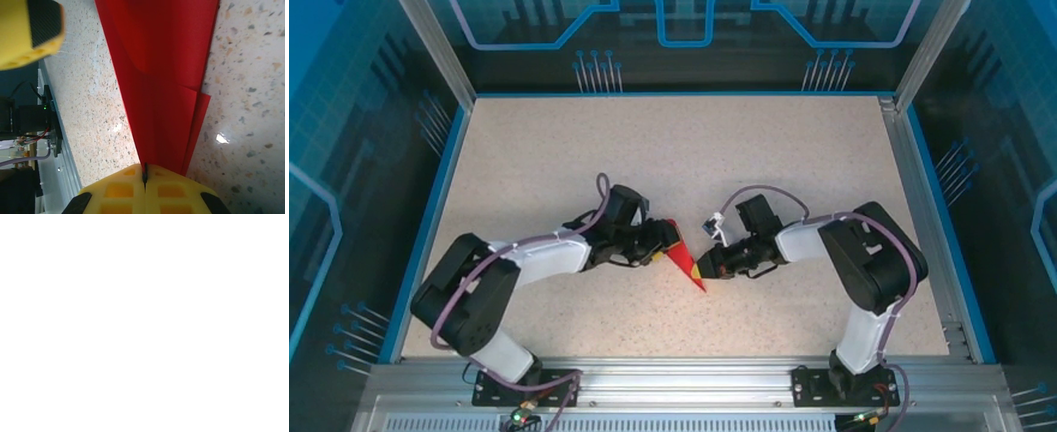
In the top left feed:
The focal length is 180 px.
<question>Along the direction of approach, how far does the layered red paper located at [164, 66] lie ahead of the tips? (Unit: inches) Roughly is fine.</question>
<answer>1</answer>
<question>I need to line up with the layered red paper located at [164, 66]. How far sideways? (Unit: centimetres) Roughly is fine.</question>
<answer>right 1</answer>
